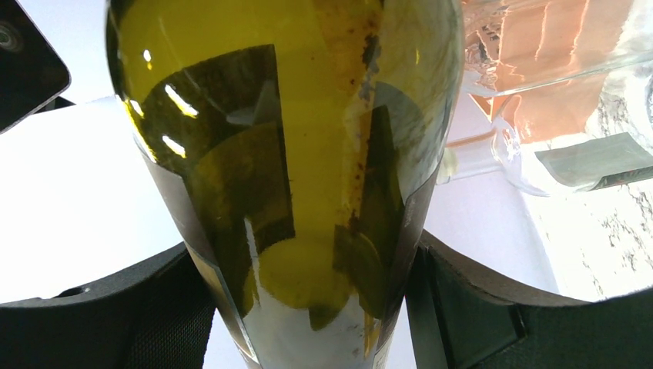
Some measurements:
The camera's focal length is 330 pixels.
**Question:** Estimate how far the spot at 386,192 lies from the spot at 354,284 in the physical scene. Tell me briefly.
**Answer:** Just about 2.5 centimetres.

**Question:** Which is at less depth: the spot at 169,278 or the spot at 86,303? Tell me briefly.
**Answer:** I'd say the spot at 86,303.

**Question:** From where the camera stands, is the spot at 354,284 or the spot at 205,157 closer? Tell me briefly.
**Answer:** Should be the spot at 205,157.

**Question:** I want to know how far the spot at 386,192 is from the camera. Tell me briefly.
**Answer:** Around 7.4 centimetres.

**Question:** For this photo, is the spot at 21,153 or the spot at 164,237 closer to the camera? Tell me briefly.
**Answer:** Pretty sure it's the spot at 164,237.

**Question:** Give the 3D distance separating the spot at 86,303 and the spot at 21,153. Tell me briefly.
**Answer:** I'd say 104.1 centimetres.

